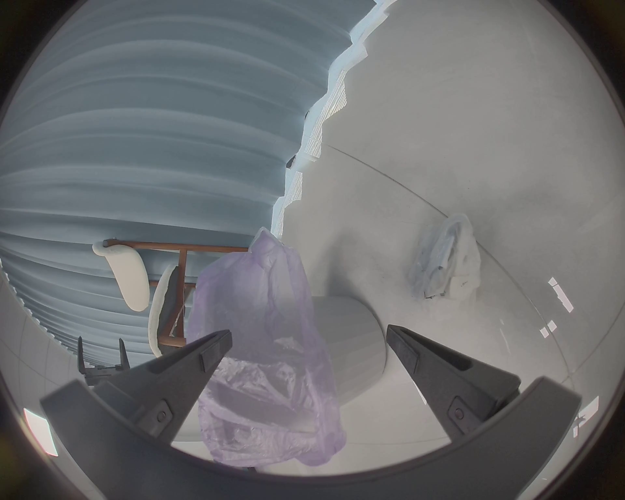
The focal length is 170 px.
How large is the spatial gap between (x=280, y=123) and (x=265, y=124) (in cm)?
5.1

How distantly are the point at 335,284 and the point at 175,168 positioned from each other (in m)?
0.572

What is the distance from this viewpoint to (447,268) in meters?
0.100

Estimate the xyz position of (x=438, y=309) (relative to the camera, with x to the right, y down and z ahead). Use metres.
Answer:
(0.155, 0.073, 0.170)

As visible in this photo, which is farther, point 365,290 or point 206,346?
point 365,290

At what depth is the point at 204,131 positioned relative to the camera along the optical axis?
39.1cm

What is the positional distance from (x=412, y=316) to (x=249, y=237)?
0.739 m

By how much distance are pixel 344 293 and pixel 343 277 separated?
1.24 inches

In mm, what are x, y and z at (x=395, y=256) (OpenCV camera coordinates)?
(124, 10, 236)

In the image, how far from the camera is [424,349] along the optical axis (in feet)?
0.191

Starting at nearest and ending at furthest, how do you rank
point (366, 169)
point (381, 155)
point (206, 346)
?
point (206, 346) → point (381, 155) → point (366, 169)

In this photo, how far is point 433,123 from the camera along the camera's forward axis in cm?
17.2

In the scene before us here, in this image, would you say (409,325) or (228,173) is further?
(228,173)

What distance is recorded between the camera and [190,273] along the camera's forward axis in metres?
0.754

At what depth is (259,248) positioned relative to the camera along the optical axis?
18.1 cm

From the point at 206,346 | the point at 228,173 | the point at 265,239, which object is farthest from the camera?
the point at 228,173

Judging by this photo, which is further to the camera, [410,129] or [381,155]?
[381,155]

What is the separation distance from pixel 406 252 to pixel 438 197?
0.087m

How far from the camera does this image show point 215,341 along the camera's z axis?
0.244ft

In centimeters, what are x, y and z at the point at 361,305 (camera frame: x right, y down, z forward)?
(8.2, 9.2, 26.5)

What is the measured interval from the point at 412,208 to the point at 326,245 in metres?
0.210

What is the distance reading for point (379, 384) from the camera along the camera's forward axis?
221 mm

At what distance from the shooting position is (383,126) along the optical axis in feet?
0.816
